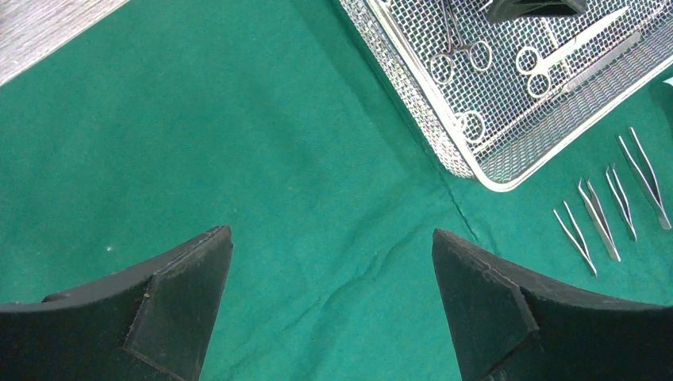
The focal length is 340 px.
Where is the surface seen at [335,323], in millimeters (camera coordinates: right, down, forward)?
(-1, 129, 338)

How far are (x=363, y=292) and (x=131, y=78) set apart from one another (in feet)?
0.923

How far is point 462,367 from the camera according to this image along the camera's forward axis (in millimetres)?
115

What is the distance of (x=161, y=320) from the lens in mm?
90

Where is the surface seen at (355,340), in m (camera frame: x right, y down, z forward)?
(0.019, 0.149, 0.345)

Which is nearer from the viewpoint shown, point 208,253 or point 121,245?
point 208,253

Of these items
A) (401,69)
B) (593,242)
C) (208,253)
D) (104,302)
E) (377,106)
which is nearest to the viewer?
(104,302)

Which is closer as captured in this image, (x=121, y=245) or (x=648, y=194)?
(x=121, y=245)

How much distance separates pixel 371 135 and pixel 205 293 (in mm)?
236

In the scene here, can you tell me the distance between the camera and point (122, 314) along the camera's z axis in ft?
0.242

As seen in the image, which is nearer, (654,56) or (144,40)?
(144,40)

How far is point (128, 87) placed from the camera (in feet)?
0.913

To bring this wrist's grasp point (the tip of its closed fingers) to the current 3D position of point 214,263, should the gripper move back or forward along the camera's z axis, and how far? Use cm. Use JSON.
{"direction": "back", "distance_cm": 2.1}

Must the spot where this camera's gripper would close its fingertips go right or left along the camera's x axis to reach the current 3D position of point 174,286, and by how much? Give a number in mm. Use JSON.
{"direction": "left", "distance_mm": 44}

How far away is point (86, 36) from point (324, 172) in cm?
22.1

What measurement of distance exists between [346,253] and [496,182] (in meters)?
0.149

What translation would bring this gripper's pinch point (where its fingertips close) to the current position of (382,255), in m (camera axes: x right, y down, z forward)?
(0.048, 0.044, 0.190)

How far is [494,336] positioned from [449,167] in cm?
24.3

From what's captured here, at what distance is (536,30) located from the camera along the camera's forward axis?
339mm

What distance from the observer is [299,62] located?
0.303m

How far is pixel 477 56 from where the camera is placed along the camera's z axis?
0.330 meters

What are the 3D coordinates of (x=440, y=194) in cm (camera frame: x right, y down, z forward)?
(10.4, 0.1, 34.4)

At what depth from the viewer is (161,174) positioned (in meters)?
0.291

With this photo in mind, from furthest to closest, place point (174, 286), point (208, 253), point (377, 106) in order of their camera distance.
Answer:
point (377, 106)
point (208, 253)
point (174, 286)

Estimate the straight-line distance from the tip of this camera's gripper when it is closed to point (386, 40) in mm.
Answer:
181

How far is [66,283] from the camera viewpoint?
0.941 ft

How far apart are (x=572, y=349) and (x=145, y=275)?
97 millimetres
